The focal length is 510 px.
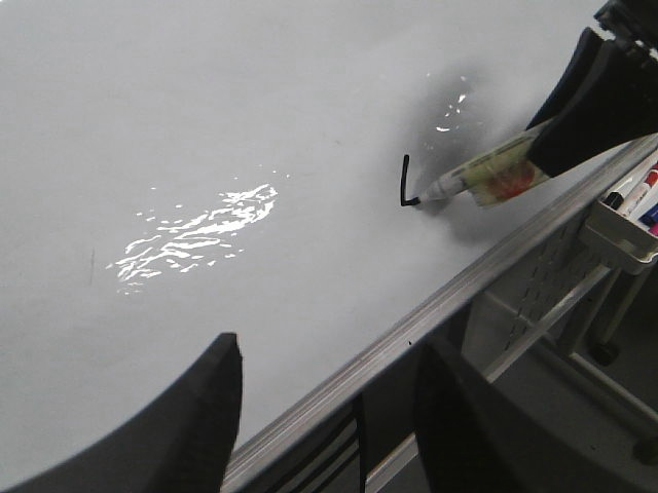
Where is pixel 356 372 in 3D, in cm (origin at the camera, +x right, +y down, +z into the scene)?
(1.6, 8.9, 30.8)

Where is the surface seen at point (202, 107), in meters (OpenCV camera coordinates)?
(-0.067, -0.063, 0.268)

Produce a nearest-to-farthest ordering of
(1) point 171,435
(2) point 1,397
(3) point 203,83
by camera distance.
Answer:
(1) point 171,435
(2) point 1,397
(3) point 203,83

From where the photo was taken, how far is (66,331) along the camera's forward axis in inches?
9.38

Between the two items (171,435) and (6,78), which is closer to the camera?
(171,435)

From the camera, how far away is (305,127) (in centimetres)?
29.8

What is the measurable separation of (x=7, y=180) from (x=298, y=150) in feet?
0.474

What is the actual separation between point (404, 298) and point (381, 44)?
164 mm

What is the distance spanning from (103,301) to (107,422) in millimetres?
59

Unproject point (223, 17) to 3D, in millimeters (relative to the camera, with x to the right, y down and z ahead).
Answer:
(-57, -111, 273)

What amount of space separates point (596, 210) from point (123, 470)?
0.627m

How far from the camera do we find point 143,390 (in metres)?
0.255

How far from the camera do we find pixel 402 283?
13.05 inches

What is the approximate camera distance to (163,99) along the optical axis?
259 millimetres

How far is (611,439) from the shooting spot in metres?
1.094

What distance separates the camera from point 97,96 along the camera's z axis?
0.245 metres

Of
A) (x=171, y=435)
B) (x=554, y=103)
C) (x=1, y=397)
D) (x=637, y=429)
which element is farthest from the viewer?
(x=637, y=429)

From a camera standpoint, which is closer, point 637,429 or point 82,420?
point 82,420

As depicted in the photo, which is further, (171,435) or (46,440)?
(46,440)

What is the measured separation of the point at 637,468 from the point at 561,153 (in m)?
1.061

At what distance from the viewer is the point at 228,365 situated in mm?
97

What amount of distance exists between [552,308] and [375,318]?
0.568m

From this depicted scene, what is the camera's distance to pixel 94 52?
0.244 metres
